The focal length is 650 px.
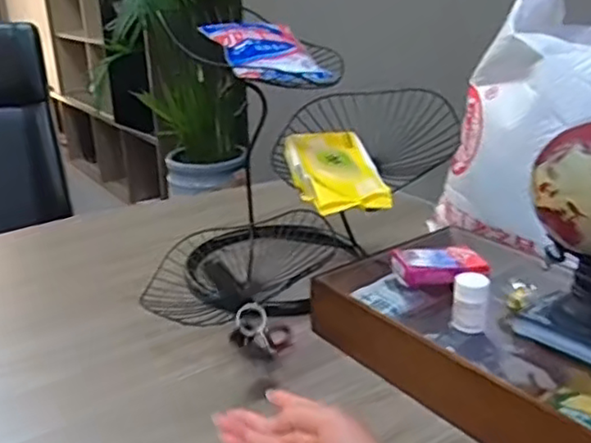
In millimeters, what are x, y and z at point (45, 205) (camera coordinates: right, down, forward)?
(-773, -50, 1939)

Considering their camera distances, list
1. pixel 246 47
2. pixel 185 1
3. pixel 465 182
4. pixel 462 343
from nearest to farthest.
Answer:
pixel 462 343, pixel 246 47, pixel 465 182, pixel 185 1

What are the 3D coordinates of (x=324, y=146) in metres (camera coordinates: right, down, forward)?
(0.037, -0.100, 0.862)

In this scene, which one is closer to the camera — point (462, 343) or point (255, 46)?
point (462, 343)

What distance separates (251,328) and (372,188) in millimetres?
228

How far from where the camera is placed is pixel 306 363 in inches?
28.07

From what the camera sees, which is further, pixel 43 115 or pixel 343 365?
pixel 43 115

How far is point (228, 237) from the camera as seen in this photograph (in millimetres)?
894

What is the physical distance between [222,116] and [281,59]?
5.490 feet

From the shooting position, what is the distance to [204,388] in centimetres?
67.1

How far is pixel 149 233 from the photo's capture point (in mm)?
1064

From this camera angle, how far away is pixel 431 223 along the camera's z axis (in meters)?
1.029

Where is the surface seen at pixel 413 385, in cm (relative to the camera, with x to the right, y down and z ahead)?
(11.5, 16.1, 65.1)

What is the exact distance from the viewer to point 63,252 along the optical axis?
106.8 centimetres

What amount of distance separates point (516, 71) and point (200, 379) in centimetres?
52.1

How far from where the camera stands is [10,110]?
6.349ft

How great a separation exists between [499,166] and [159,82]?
69.48 inches

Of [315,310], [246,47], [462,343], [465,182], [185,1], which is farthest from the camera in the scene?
[185,1]

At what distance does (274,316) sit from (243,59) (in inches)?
12.63

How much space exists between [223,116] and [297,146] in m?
1.648

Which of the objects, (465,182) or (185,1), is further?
(185,1)

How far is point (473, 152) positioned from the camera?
88.6 cm

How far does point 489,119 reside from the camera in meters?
0.854
